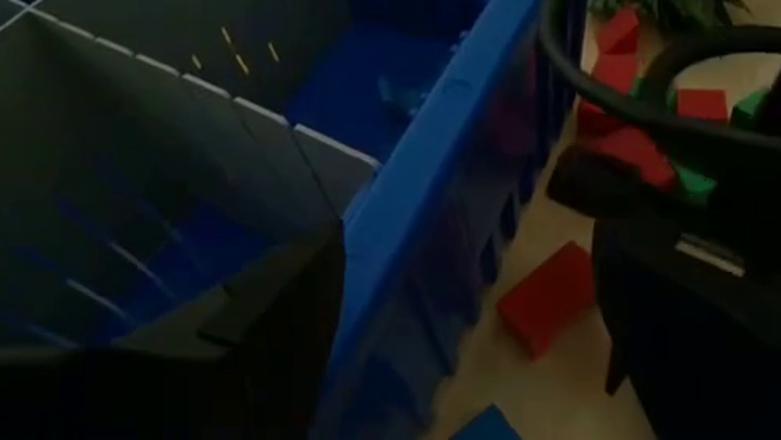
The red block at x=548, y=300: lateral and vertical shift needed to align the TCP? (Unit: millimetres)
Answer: Adjust 57 millimeters right and 119 millimeters down.
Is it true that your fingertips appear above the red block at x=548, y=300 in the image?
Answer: Yes.
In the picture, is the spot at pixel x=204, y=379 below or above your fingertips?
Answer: In the picture, the spot at pixel x=204, y=379 is below the fingertips.
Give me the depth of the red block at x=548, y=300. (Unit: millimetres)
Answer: Depth: 289 millimeters.
